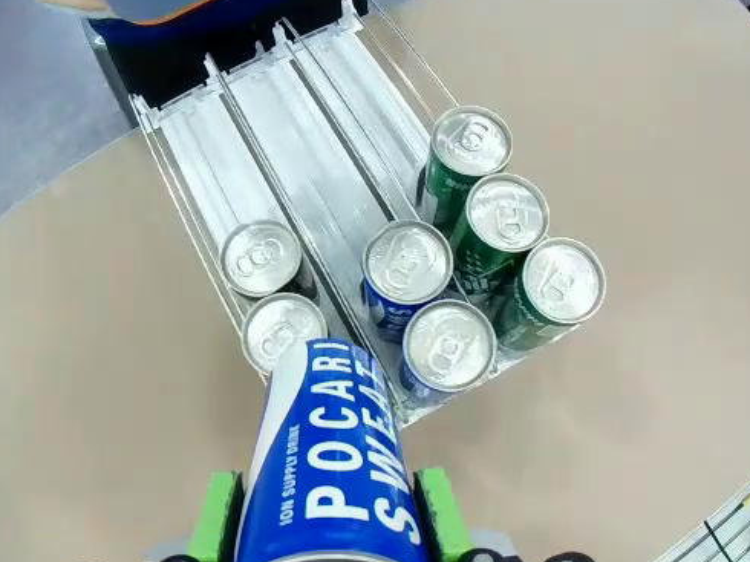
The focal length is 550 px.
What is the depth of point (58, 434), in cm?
45.6
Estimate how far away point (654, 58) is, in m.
0.48
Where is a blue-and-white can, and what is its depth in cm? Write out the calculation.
Pixel: (409, 261)
Opposite edges: (367, 247), (429, 301)
Apparent span = √((429 - 367)² + (301 - 247)²) = 82 px
Real span ≈ 4.8 cm
Depth = focal length × real span / apparent span = 550 × 4.8 / 82 = 32.2 cm
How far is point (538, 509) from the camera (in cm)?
41.0
